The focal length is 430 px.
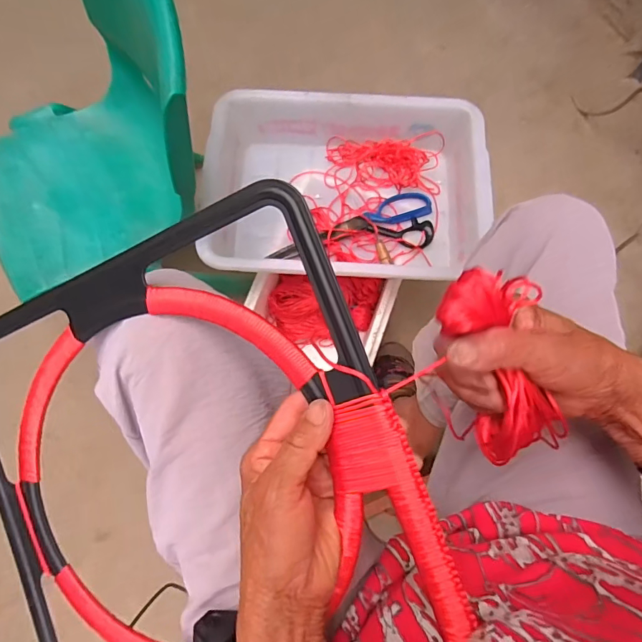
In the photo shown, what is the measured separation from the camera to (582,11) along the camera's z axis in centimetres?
101.1

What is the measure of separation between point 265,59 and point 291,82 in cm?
9.6

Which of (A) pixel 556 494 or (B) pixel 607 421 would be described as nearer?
(B) pixel 607 421

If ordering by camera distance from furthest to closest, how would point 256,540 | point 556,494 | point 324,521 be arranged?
point 556,494
point 324,521
point 256,540

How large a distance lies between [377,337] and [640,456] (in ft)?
1.330

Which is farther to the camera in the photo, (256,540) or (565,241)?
(565,241)

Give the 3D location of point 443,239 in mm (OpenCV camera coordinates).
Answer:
(201, -134, 707)

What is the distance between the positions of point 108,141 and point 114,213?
0.120 metres

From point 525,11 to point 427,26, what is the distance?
0.245m

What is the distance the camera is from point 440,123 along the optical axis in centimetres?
68.8

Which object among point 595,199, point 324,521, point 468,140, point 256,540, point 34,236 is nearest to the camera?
point 256,540

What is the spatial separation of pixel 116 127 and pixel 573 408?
0.679 metres

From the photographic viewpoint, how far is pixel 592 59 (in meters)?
0.981

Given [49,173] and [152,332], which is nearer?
[152,332]

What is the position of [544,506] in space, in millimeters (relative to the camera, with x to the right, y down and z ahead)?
(188, 156, 361)

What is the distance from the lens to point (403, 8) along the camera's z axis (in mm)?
1012

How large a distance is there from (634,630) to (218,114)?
0.704 metres

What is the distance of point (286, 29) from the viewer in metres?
1.050

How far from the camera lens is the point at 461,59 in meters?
1.004

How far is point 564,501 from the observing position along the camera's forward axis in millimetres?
358

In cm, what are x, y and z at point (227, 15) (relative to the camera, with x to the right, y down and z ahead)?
(-23.9, -78.1, 110.0)

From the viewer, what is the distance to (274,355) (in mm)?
276

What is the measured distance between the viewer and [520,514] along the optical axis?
34.1 cm
